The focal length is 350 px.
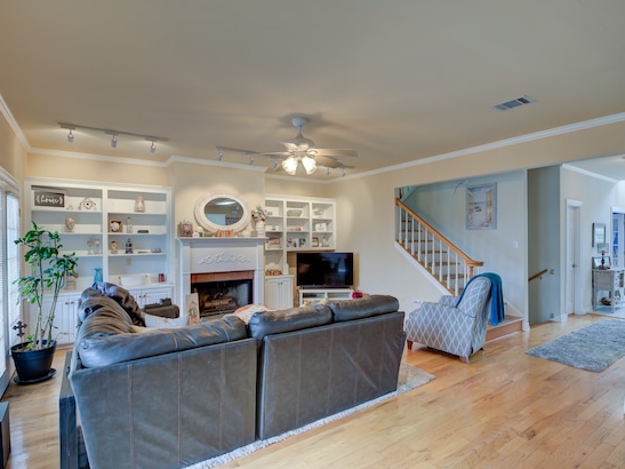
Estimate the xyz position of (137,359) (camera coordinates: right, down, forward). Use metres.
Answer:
(-1.01, 0.72, 1.95)

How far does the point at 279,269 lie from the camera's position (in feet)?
23.4

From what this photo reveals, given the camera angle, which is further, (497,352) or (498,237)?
(498,237)

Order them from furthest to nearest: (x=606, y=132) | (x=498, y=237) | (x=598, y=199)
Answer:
(x=598, y=199) > (x=498, y=237) > (x=606, y=132)

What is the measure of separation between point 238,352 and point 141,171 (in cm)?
457

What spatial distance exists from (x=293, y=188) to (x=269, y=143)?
8.76ft

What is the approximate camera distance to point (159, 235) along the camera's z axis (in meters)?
5.77

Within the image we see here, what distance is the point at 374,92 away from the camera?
321 centimetres

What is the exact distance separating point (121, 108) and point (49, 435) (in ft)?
9.80

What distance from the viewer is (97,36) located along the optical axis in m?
2.27

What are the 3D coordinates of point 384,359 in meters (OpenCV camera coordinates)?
(0.64, 1.13, 3.14)

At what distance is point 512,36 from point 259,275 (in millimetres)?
4853

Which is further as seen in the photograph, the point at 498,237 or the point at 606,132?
the point at 498,237

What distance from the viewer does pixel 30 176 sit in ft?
15.4

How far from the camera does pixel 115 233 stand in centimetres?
522

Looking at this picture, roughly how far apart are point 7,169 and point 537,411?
560 cm

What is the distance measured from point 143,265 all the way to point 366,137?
13.6 feet

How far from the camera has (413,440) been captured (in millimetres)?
2535

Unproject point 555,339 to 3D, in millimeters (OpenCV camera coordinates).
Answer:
(3466, 1494, 5084)

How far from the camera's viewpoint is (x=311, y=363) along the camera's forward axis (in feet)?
8.62

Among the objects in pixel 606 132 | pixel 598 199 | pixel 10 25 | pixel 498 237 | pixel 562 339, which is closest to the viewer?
pixel 10 25

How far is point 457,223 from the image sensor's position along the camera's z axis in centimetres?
669

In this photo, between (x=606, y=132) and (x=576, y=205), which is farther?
(x=576, y=205)
